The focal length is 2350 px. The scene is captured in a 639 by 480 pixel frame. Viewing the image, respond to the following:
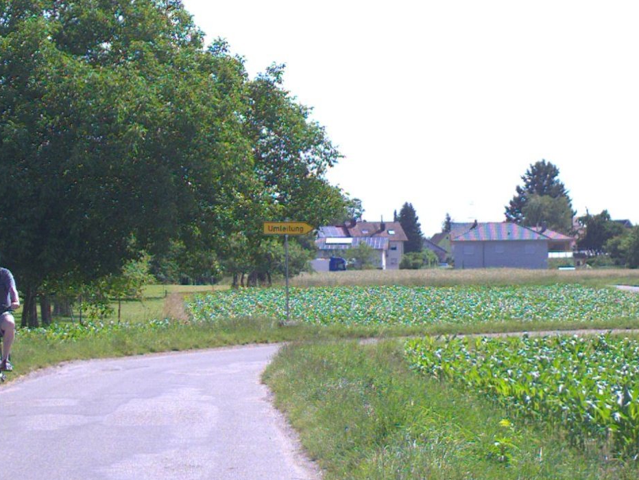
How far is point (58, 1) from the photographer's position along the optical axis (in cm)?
6671

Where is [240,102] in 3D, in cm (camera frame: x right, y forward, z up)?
(-221, 6521, 377)

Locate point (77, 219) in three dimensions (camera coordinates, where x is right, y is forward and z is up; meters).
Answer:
(-6.79, 65.72, 0.58)

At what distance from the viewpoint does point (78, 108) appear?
63.8 metres

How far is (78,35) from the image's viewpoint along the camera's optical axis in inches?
2710

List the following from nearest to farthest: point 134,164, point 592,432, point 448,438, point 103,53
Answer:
point 448,438
point 592,432
point 134,164
point 103,53

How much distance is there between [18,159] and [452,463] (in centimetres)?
4978

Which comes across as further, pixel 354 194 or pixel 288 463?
pixel 354 194

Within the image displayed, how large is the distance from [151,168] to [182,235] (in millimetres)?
2559

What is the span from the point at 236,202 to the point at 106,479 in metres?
52.1

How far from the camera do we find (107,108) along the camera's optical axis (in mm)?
63553

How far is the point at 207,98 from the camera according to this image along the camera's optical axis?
210 feet

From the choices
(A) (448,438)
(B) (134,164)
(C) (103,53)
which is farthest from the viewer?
(C) (103,53)

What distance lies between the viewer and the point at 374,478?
1589 cm

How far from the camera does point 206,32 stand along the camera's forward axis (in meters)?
70.8

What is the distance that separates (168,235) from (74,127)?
5.52 meters

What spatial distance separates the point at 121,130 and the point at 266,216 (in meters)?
5.95

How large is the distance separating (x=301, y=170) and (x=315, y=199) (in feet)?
5.75

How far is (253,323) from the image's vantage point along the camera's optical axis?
59833 millimetres

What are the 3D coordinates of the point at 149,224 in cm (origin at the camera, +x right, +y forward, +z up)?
(-477, 6563, 44)

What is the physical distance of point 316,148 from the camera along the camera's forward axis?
71.8 metres

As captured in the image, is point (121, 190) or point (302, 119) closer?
point (121, 190)
